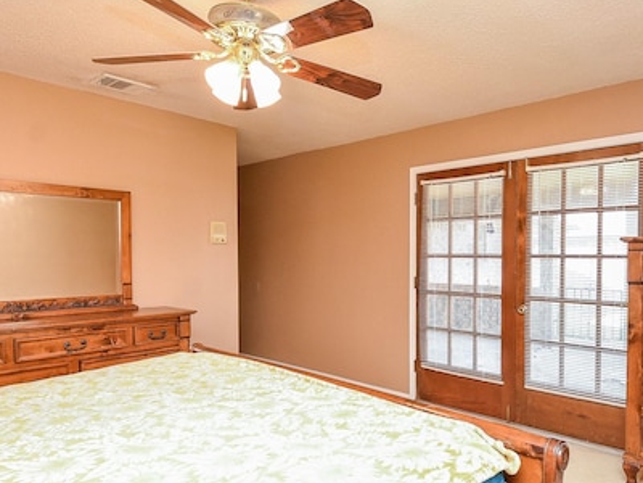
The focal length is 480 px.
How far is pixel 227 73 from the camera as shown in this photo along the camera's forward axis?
2.16 meters

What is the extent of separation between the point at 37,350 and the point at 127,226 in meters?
1.13

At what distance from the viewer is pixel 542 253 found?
3.46 m

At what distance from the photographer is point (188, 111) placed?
13.5 ft

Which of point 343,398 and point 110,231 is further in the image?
point 110,231

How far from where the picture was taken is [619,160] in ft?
10.2

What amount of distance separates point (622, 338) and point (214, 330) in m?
3.21

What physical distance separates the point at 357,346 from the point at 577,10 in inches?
134

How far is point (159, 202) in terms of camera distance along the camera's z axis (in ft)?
13.2

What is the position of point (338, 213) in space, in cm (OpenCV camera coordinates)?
(19, -28, 498)

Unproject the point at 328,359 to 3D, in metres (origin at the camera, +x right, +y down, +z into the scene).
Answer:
(0.09, 1.26, 5.04)

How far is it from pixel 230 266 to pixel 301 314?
49.9 inches

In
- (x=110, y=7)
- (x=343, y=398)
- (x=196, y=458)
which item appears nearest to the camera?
(x=196, y=458)

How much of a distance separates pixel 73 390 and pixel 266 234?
4.03 m

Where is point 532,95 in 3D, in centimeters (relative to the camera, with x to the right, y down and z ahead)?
(153, -104, 342)

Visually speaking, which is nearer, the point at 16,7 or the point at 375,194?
the point at 16,7

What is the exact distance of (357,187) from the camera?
480 cm

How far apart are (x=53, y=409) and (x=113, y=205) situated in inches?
92.4

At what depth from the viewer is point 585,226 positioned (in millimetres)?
3249

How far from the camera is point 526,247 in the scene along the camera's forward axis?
3.54 m

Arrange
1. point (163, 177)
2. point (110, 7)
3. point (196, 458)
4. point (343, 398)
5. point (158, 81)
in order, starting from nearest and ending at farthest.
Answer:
point (196, 458) < point (343, 398) < point (110, 7) < point (158, 81) < point (163, 177)

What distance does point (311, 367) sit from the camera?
17.2 ft

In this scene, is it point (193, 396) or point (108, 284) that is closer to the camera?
point (193, 396)
